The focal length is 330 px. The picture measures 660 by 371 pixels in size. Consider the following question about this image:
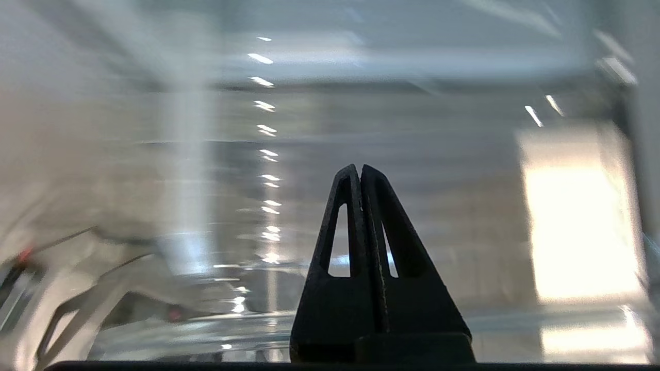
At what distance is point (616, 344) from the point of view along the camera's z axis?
0.349 metres

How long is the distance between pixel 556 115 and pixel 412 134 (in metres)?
0.166

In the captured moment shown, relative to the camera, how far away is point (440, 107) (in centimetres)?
37.7

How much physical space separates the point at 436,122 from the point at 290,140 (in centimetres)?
16.5

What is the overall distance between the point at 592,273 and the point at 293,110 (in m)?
0.371

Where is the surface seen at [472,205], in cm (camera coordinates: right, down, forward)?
(16.0, 2.3, 37.3)

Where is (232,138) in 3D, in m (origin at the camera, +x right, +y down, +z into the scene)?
(-0.108, -0.052, 0.373)

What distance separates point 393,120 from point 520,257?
8.13 inches

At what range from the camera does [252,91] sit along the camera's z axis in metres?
0.372

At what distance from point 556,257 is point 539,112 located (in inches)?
6.41

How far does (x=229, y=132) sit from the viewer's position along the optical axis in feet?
1.224

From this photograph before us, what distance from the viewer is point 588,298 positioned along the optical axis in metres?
0.355

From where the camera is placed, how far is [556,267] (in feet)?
1.181

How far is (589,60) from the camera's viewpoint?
34.7cm

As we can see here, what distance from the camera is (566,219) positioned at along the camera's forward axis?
14.29 inches

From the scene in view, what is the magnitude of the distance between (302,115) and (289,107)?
0.056ft

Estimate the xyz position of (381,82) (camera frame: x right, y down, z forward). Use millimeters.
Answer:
(59, -116, 375)

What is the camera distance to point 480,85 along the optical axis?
0.376m
